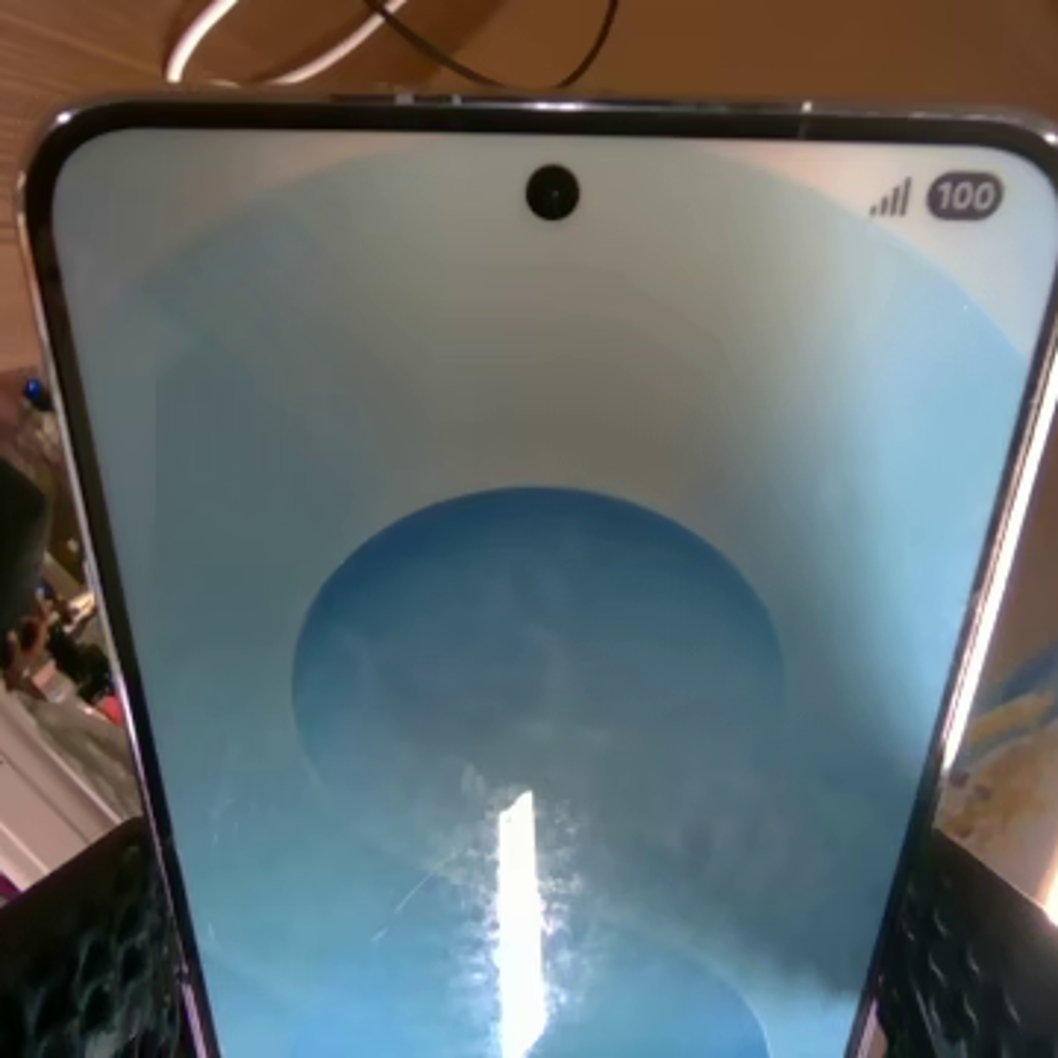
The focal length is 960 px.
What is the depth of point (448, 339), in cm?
7.0
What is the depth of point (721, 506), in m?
0.07
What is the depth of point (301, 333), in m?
0.07
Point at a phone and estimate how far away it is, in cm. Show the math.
Pixel: (553, 383)
Endpoints: (95, 577), (1000, 577)
Span in the image = 1000 - 95 = 905 px
Real span ≈ 7.2 cm
Distance from the camera = focal length · real span / span in the image = 960 · 7.2 / 905 = 7.6 cm
